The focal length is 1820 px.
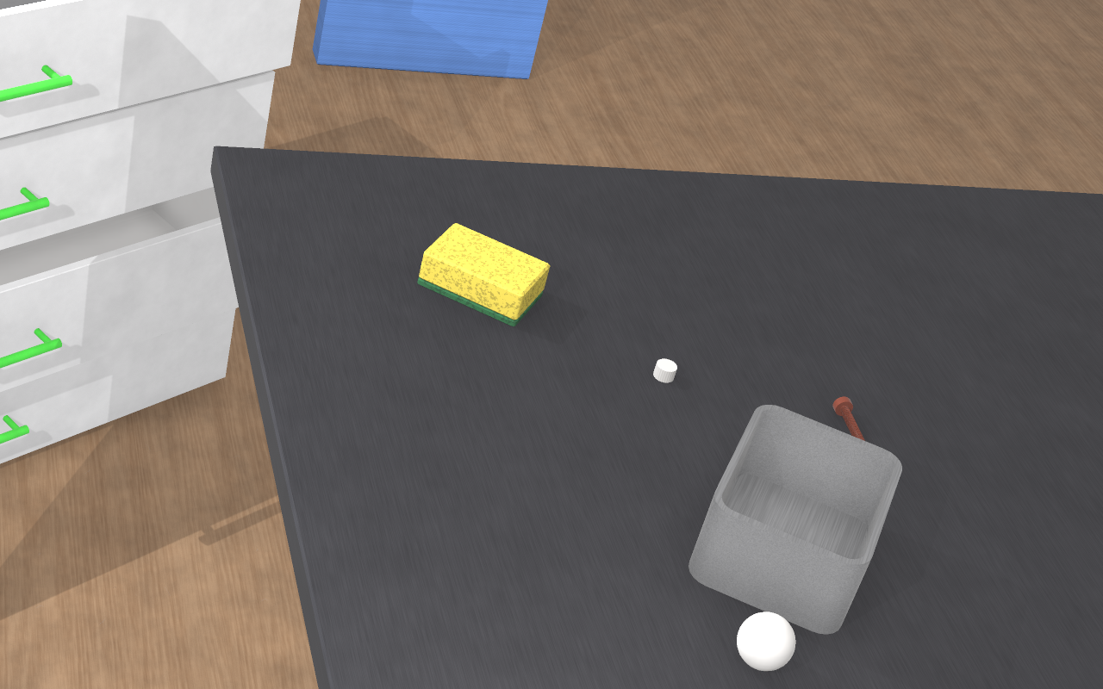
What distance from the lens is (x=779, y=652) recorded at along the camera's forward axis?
1.219m

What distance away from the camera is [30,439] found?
2248mm

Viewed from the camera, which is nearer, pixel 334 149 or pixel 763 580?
pixel 763 580

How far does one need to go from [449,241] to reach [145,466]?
939mm

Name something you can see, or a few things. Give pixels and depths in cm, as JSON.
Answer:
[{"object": "sponge", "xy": [483, 274], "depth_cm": 149.0}, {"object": "cap", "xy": [665, 370], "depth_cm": 147.8}]

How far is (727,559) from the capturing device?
1279mm

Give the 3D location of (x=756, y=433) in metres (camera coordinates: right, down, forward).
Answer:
(0.155, 0.068, 1.379)

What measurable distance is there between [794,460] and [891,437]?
143mm

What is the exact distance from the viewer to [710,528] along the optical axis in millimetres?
1276

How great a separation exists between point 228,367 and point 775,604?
54.18 inches

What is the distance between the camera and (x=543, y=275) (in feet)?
4.971

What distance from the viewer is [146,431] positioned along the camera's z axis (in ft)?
7.774

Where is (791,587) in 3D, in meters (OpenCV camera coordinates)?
(0.168, 0.170, 1.272)

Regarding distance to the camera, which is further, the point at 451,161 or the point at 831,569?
the point at 451,161

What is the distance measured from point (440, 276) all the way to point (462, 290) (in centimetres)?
2.1

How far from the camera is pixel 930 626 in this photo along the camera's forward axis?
131.7 centimetres

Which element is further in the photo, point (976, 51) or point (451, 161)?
point (976, 51)

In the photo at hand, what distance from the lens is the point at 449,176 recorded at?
1665 millimetres
